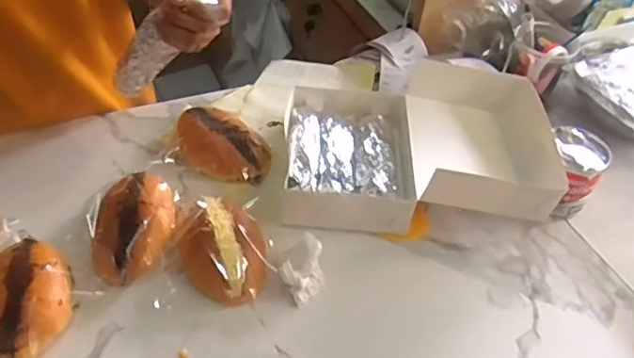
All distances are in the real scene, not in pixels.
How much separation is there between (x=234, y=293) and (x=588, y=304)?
1.204 ft

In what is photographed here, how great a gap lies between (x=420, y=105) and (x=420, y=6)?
0.218 meters

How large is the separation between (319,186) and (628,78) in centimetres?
45.2

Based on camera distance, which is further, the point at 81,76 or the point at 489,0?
the point at 489,0

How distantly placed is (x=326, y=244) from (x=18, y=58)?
400mm

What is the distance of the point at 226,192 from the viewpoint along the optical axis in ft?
2.231

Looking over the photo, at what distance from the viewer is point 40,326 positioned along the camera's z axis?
521 millimetres

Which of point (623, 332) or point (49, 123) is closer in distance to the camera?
point (623, 332)

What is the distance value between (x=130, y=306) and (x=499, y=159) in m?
0.450

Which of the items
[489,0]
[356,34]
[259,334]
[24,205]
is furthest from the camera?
[356,34]

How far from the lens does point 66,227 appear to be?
2.071 ft

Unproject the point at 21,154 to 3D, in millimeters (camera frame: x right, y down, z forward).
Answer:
(-350, -28, 699)

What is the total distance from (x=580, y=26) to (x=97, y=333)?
75.3 cm

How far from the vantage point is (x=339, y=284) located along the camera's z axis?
61.4 cm

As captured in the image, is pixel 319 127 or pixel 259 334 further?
pixel 319 127

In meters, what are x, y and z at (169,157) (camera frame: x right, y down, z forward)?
(-0.180, -0.026, 0.722)

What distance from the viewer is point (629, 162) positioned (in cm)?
81.7

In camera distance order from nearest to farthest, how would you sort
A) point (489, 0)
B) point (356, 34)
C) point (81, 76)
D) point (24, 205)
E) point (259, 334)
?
point (259, 334), point (24, 205), point (81, 76), point (489, 0), point (356, 34)

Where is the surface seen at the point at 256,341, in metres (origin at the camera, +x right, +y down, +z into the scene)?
(-0.057, 0.154, 0.559)

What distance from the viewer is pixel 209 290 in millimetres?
577

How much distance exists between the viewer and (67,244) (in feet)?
2.018

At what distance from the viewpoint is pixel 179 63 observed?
2181 mm

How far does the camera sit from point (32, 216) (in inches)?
25.03
